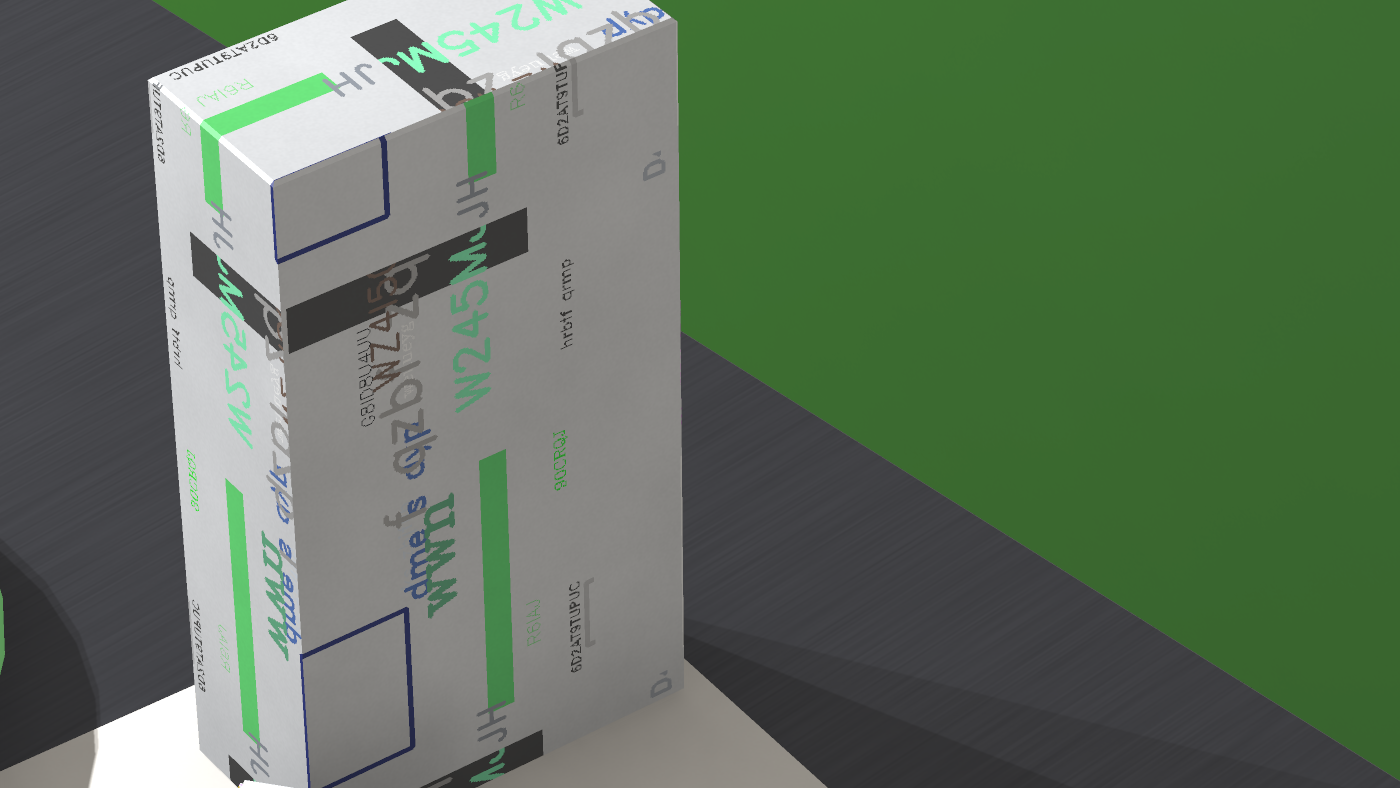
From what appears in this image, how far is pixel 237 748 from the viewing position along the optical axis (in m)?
1.182

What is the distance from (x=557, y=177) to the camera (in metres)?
1.113

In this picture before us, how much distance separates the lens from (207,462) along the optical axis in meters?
1.141

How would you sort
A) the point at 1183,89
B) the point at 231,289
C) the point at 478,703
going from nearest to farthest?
the point at 231,289 < the point at 478,703 < the point at 1183,89

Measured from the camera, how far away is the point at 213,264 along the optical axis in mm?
1103

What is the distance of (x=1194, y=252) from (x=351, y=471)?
0.287 metres

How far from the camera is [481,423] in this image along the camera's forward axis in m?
1.135

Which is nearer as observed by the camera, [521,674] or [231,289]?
[231,289]

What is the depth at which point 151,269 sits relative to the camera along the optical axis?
4.382 ft

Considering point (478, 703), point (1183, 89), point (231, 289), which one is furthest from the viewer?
point (1183, 89)

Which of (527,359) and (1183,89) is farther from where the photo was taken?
(1183,89)

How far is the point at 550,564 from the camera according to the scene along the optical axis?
1.168m

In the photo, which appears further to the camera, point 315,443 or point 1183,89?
point 1183,89

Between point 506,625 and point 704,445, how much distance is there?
124 millimetres

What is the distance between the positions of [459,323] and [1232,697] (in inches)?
7.89

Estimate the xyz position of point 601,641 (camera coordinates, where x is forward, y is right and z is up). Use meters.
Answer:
(1.190, -0.020, -0.051)

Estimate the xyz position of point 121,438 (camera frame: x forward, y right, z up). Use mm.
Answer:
(1285, -129, -10)

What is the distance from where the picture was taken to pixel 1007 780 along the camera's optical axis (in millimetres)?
1192

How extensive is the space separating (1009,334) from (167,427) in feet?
0.742

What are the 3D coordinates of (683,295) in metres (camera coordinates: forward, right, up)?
(1.500, -0.004, 0.026)

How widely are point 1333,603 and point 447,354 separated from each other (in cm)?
31.3

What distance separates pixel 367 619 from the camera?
3.752ft

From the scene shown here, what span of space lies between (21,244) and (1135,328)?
262 mm
